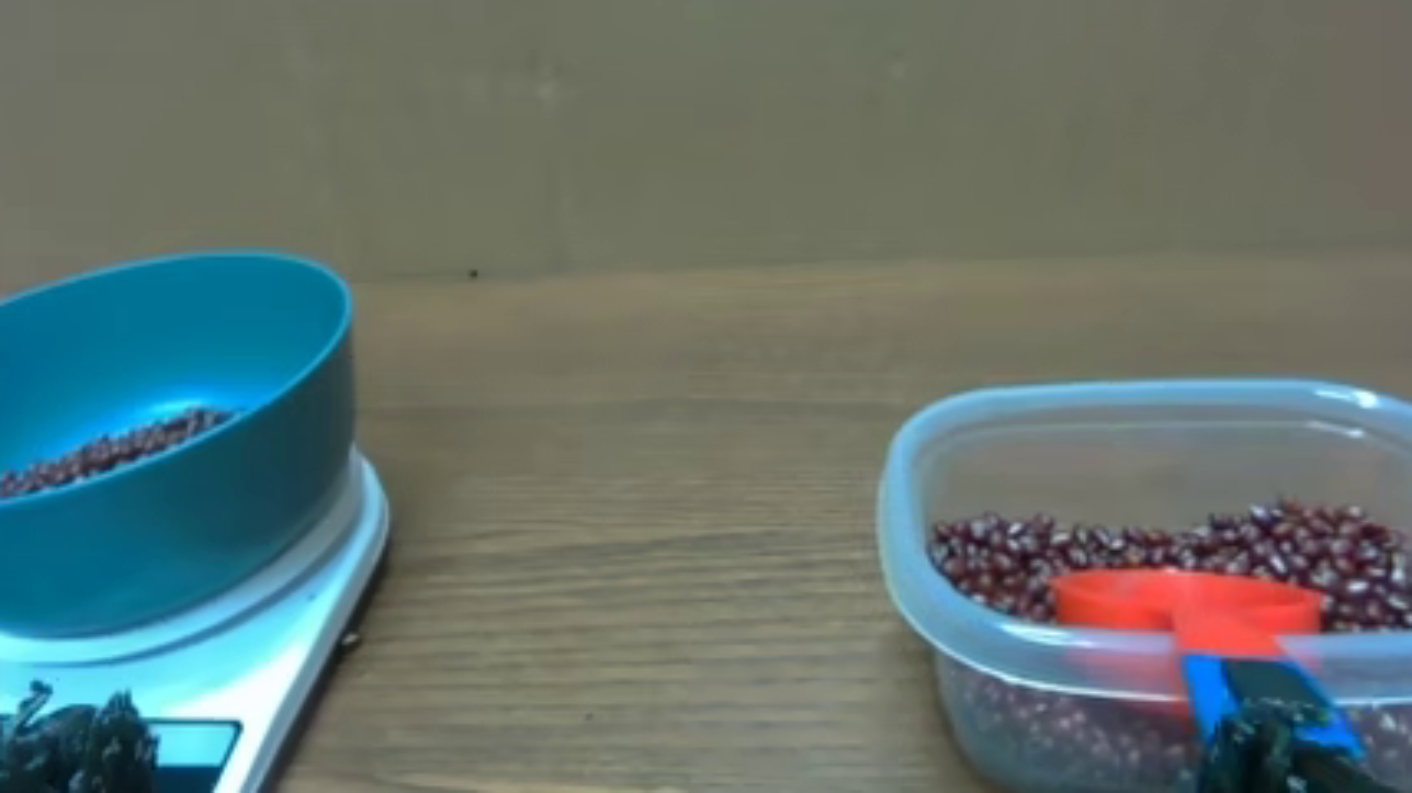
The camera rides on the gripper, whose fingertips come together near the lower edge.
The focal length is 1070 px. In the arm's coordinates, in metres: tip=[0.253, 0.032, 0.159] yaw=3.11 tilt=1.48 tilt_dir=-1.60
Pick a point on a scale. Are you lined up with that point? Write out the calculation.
Scale: at (215, 669)
Going straight down, the gripper lands: below the picture
Error right in the picture ~ -0.160 m
Error up in the picture ~ 0.176 m
Picture right, in the arm's axes = (cos(yaw), sin(yaw)) = (cos(3.11), sin(3.11)) = (-1.000, 0.032)
Picture up, in the arm's axes = (-sin(yaw), cos(yaw)) = (-0.032, -1.000)
Move = error right * picture right + error up * picture up = -0.160 * (-1.000, 0.032) + 0.176 * (-0.032, -1.000) = (0.154, -0.181) m
Target = tip + move = (0.253, 0.032) + (0.154, -0.181) = (0.407, -0.149) m
Length of the move = sqrt(0.154**2 + (-0.181)**2) = 0.238 m
Lined up (within 0.02 m)? 0.238 >= 0.02, so no
